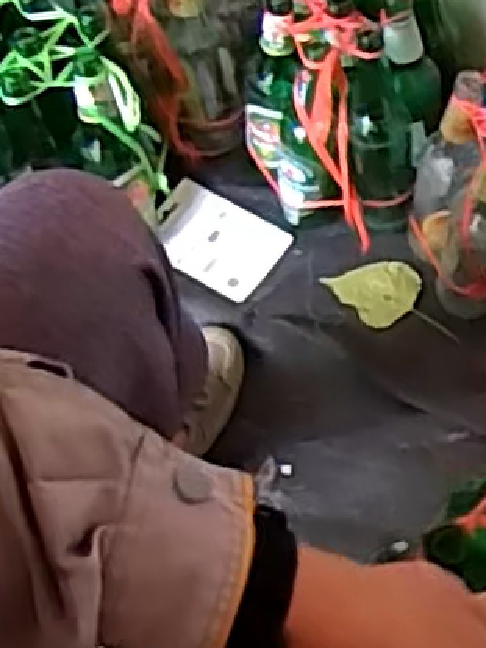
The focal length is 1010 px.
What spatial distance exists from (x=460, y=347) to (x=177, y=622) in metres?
0.67

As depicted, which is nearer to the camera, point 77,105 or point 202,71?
point 77,105

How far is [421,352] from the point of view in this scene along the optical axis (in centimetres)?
105.0

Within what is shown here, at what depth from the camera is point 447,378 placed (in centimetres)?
103.1

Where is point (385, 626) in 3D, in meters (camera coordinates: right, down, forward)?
(0.062, 0.131, 0.448)

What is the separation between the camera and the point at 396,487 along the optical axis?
996 millimetres

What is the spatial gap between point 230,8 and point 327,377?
42.0cm

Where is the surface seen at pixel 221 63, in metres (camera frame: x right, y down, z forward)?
(-0.026, -0.298, 1.139)

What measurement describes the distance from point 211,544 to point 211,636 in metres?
0.04

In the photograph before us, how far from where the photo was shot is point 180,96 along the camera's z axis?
1.11 m

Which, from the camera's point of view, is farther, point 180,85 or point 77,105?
point 180,85

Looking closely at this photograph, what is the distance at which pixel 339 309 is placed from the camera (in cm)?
107.9

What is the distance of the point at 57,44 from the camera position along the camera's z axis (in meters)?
0.96

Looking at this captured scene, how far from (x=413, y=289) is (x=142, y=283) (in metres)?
0.61

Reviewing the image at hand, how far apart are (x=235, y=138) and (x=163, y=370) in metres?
0.65

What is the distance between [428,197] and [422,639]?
67.1 centimetres

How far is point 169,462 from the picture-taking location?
1.486 ft

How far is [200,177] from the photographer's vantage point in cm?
117.2

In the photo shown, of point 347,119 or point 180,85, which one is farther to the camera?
point 180,85

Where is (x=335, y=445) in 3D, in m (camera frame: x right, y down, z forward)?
(0.092, 0.119, 1.006)

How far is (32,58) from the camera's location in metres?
0.96
